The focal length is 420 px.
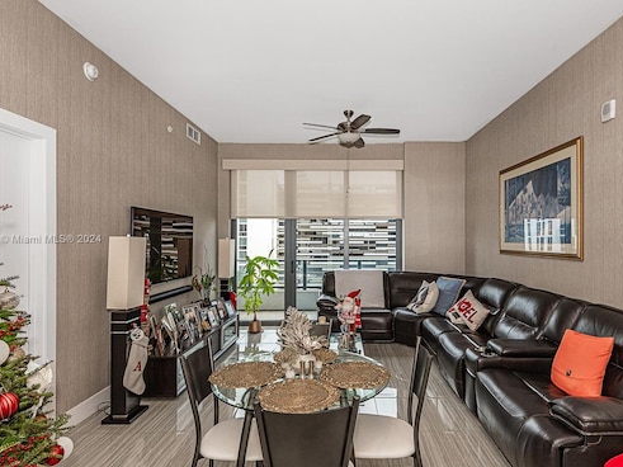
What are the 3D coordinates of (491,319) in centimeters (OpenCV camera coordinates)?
(195, 93, 438)

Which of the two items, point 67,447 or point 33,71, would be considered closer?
point 67,447

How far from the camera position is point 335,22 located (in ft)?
9.84

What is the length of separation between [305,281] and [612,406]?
17.6 feet

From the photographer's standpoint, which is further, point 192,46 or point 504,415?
point 192,46

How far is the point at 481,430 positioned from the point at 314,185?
14.9ft

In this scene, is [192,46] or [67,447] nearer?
[67,447]

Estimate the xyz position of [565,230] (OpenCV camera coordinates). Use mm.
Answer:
(2257, -28, 3560)

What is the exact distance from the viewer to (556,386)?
2673 mm

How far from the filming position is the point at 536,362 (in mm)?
2978

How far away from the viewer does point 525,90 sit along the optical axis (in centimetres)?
427

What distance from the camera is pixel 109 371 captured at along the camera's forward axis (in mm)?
3792

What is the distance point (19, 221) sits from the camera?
296 cm

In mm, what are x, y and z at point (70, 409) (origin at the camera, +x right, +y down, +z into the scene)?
(-1800, 1323, 3293)

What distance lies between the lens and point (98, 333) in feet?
11.9

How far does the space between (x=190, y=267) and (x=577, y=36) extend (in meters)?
4.77

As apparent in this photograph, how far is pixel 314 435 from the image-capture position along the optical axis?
157 centimetres

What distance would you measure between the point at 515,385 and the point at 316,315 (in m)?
4.28

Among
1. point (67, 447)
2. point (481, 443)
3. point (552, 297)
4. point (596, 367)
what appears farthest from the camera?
point (552, 297)

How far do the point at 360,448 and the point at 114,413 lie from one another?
2.29 m

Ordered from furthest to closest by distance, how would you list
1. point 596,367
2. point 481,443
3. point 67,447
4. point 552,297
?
point 552,297 > point 481,443 > point 596,367 > point 67,447

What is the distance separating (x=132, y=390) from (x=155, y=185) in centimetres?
214

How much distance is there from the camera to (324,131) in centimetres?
610
